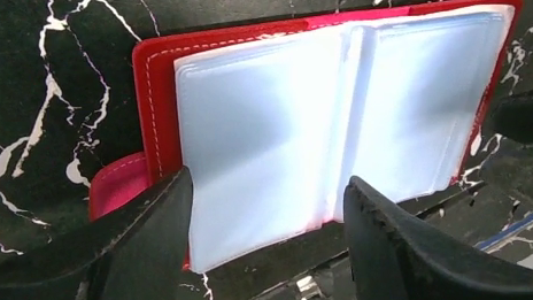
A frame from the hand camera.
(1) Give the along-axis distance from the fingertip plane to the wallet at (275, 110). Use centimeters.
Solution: approximately 2.3 cm
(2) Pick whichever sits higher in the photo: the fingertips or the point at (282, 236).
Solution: the fingertips
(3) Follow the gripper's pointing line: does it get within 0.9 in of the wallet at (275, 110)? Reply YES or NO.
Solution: YES
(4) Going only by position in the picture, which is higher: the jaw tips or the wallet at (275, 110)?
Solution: the wallet at (275, 110)
